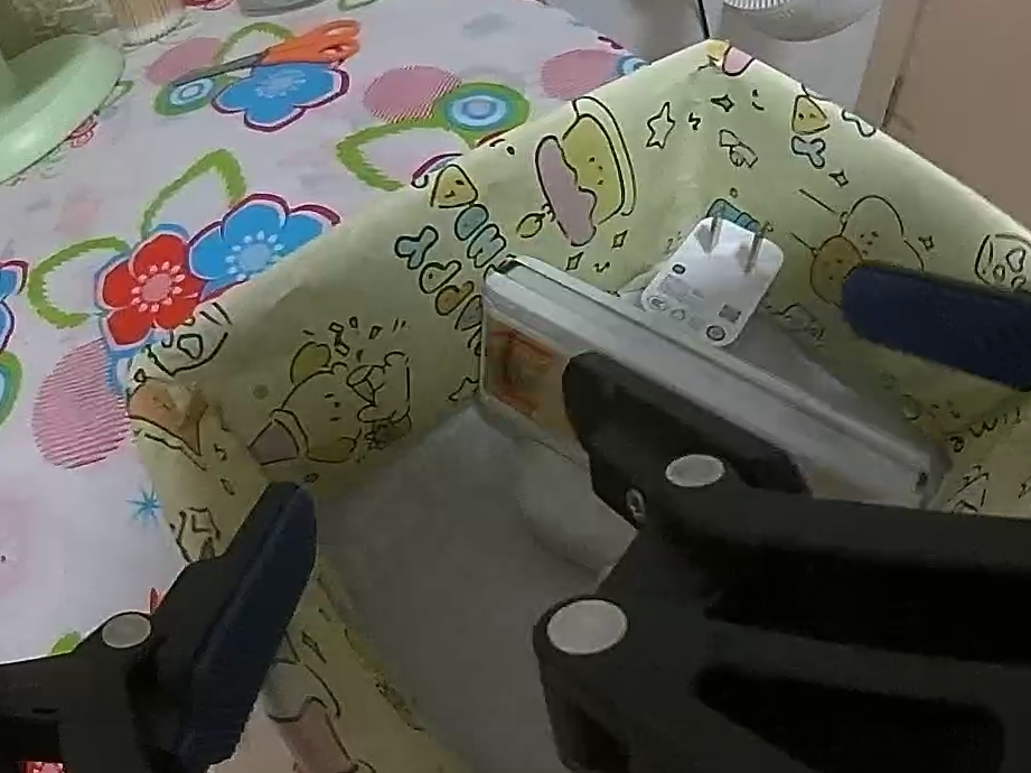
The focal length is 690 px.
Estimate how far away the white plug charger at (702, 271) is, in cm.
18.9
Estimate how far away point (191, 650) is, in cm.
7.0
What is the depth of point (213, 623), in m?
0.075
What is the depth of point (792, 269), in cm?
21.0
